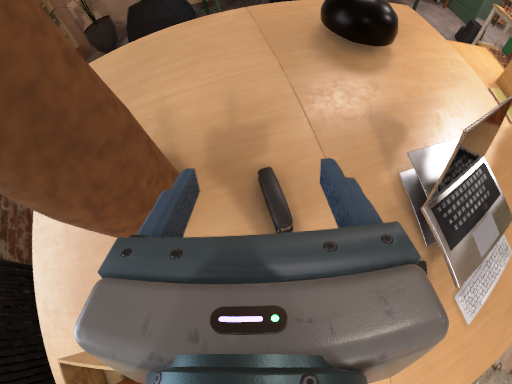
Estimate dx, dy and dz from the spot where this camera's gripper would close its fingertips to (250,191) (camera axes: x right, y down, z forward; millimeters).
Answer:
(-14, 11, 361)

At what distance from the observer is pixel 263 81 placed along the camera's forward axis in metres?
0.64

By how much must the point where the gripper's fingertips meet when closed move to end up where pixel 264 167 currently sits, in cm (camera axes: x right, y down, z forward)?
(1.7, -4.1, 33.6)

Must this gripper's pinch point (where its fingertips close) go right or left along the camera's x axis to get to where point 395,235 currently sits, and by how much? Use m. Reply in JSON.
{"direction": "right", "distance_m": 0.047}

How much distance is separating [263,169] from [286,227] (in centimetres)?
13.6

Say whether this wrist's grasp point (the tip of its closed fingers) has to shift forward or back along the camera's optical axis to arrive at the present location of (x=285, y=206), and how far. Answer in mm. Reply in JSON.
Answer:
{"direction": "forward", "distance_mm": 284}

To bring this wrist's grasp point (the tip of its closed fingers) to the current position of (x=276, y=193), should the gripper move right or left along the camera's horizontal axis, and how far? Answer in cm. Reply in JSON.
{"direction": "right", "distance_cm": 3.9}

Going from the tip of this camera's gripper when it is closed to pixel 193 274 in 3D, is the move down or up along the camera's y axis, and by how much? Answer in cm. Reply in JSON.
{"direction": "down", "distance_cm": 3.7}

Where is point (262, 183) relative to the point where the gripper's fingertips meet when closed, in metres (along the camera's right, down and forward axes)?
(0.012, -0.006, 0.314)

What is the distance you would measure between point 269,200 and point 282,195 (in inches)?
1.09

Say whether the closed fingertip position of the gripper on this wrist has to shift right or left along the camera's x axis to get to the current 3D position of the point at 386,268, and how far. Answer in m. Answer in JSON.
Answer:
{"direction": "right", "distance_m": 0.039}

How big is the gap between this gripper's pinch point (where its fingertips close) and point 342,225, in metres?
0.07

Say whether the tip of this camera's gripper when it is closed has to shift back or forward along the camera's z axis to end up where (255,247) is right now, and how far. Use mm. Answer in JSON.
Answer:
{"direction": "back", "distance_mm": 90}

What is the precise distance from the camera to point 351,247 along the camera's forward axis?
0.07 m

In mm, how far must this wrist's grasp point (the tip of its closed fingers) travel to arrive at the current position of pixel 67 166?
218

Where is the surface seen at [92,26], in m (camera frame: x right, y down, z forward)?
(-1.880, -1.903, 1.712)

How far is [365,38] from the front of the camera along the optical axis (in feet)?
1.94

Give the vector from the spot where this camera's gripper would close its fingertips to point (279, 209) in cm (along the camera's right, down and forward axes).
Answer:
(4.4, 4.6, 28.2)

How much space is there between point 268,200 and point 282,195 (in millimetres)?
29

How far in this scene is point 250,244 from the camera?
0.07 meters
